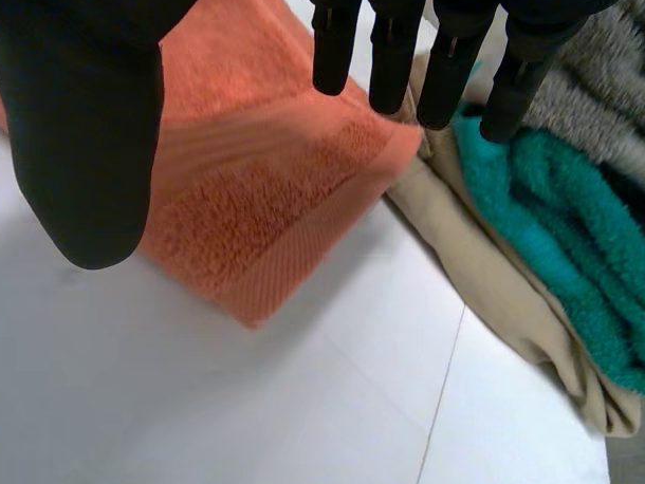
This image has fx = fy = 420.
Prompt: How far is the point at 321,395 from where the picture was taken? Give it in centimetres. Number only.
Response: 15.3

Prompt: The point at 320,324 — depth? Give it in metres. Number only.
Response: 0.165

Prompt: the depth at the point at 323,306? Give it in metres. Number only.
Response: 0.169

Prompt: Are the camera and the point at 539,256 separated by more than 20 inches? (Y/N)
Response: N.

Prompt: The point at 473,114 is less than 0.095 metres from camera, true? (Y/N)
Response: N.

